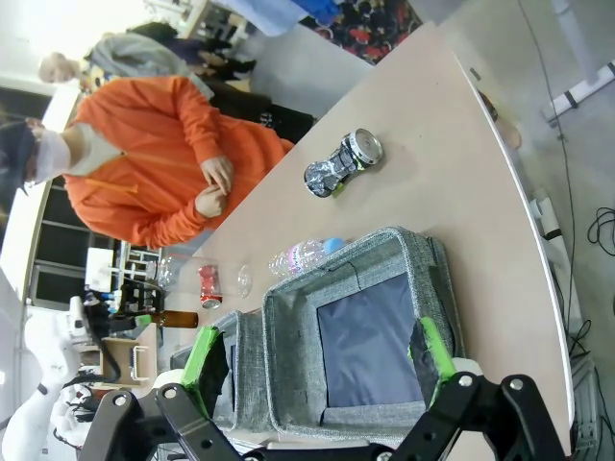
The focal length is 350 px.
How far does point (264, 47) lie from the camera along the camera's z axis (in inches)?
132.25

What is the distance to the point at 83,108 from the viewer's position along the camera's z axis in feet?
2.602

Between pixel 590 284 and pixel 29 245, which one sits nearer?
pixel 590 284

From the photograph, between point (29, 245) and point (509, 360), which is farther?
point (29, 245)

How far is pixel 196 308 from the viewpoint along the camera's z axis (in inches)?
42.63

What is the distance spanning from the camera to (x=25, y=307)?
4.172 meters

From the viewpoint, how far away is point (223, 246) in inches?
37.60

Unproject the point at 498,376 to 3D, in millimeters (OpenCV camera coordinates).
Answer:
(196, 143, 303)

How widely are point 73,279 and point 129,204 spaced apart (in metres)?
5.453

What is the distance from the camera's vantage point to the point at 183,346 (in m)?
1.153

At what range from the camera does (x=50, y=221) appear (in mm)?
5101

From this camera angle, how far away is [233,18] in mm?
3511

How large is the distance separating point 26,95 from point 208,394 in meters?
6.644

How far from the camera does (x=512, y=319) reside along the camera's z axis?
0.999 feet

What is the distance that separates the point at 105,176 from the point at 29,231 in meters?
5.494

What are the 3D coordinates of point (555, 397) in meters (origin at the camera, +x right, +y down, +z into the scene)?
(0.235, 0.151, 0.246)

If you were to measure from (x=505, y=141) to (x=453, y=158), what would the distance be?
96.3cm

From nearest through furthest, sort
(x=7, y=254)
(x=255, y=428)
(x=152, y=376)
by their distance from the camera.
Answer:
(x=255, y=428), (x=152, y=376), (x=7, y=254)

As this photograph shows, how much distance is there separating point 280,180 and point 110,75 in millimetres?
1125

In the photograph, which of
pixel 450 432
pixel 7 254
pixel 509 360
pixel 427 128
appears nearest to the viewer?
pixel 450 432

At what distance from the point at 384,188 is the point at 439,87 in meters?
0.164

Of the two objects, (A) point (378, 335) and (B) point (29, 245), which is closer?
(A) point (378, 335)

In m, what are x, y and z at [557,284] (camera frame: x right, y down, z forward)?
(0.782, 0.145, 0.891)
